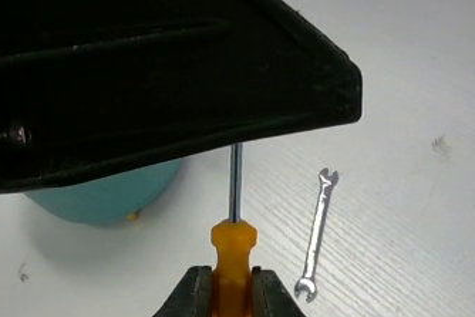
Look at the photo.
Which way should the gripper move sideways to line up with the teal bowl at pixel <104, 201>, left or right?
left
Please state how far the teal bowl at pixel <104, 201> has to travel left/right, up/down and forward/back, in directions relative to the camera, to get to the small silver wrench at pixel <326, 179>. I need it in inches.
6.7 right, 0.7 up, 0.6 forward
